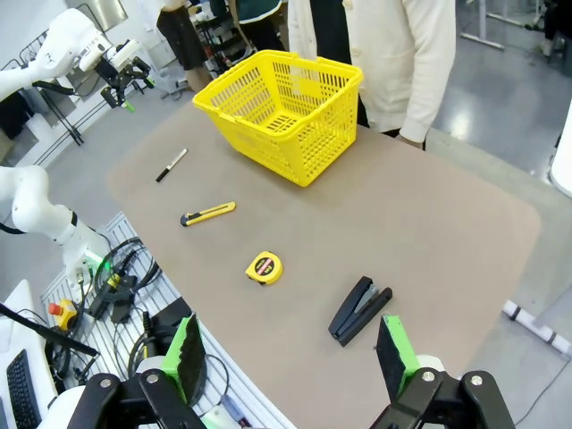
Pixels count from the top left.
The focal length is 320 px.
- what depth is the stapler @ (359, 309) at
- 503 mm.
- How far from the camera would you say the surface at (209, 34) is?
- 2727 mm.
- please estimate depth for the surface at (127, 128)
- 3327 mm.
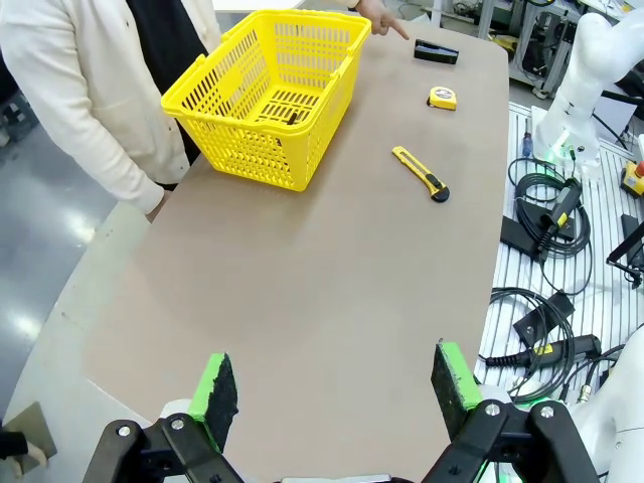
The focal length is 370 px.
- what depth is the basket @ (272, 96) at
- 775 mm.
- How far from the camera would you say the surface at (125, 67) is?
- 515 mm.
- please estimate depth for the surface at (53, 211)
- 1846 mm.
